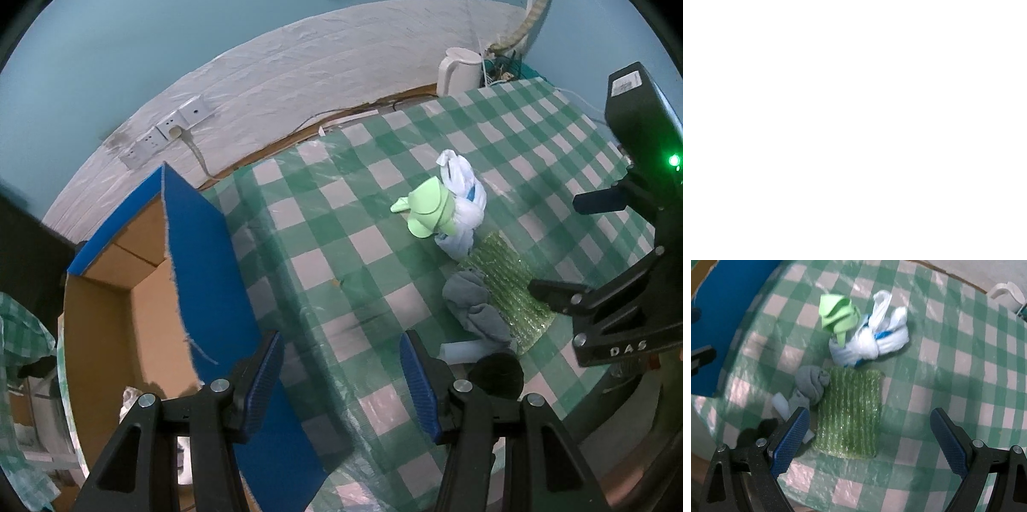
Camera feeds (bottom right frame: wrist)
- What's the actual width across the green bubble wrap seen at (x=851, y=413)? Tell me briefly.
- Somewhere near 7cm.
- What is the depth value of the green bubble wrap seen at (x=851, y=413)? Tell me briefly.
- Roughly 17cm.
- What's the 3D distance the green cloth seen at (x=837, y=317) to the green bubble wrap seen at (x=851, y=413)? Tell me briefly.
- My estimate is 10cm.
